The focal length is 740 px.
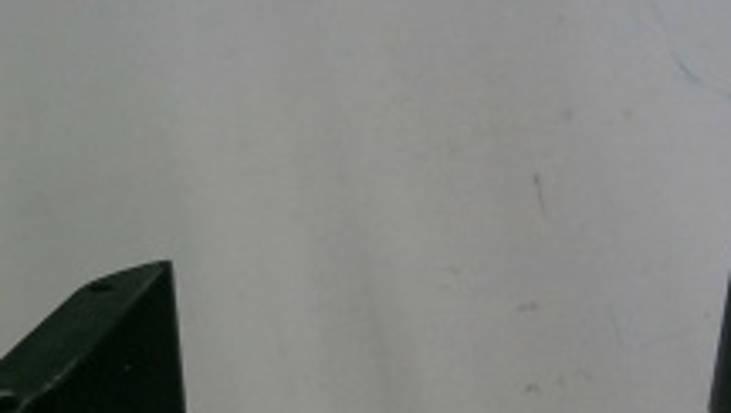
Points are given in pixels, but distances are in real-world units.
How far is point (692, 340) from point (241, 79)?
17.8cm

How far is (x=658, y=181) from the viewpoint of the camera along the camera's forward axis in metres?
0.258

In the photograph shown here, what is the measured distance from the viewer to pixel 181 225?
245 millimetres

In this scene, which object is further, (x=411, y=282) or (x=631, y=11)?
(x=631, y=11)

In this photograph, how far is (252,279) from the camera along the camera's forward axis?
24.2 centimetres

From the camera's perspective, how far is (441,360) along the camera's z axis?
23.8cm

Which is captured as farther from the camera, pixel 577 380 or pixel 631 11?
pixel 631 11

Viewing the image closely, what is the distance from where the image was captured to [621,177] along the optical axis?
257 mm

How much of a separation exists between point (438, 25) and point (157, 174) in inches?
4.38

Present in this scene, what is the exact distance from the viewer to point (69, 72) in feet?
0.842

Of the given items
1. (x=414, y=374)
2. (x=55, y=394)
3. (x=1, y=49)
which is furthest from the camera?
(x=1, y=49)

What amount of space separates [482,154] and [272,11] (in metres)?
0.089

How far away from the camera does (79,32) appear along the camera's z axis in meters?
0.261

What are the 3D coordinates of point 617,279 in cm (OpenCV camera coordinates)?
(8.6, 2.5, 24.8)

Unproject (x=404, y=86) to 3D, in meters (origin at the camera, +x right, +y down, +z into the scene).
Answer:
(0.014, -0.042, 0.261)

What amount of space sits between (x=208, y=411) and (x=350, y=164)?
94 millimetres

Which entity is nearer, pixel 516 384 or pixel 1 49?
pixel 516 384

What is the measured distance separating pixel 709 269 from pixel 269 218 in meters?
0.152

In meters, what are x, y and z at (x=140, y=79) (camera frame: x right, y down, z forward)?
(-0.077, -0.043, 0.257)

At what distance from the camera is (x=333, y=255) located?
24.5cm

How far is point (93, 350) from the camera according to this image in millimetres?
76

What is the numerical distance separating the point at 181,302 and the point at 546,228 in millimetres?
125

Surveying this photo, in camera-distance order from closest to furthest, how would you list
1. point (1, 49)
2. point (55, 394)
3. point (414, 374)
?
point (55, 394) < point (414, 374) < point (1, 49)
